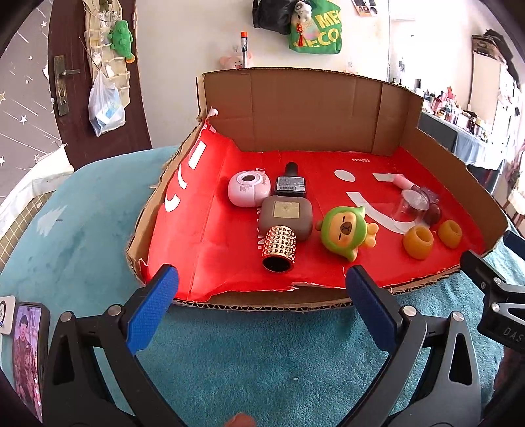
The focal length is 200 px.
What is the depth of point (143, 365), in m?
0.092
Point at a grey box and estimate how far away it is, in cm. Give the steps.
Pixel: (285, 217)
Edge pixels: (260, 212), (312, 221)
Size in pixels = sqrt((312 - 260)**2 + (221 - 212)**2) = 53 px
Actual size ~ 4.7 cm
Depth = focal length * actual size / size in pixels = 200 * 4.7 / 53 = 17.7 cm
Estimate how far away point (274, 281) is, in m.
0.149
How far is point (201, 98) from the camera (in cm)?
24.5
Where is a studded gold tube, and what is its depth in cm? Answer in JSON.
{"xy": [278, 249], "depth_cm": 14.7}
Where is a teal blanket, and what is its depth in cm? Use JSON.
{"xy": [246, 354], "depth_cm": 10.8}
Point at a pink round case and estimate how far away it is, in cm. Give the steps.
Pixel: (248, 188)
Edge pixels: (227, 189), (270, 189)
Size in pixels = 270 - 227 = 43 px
Actual size ~ 4.4 cm
Depth = focal length * actual size / size in pixels = 200 * 4.4 / 43 = 20.5 cm
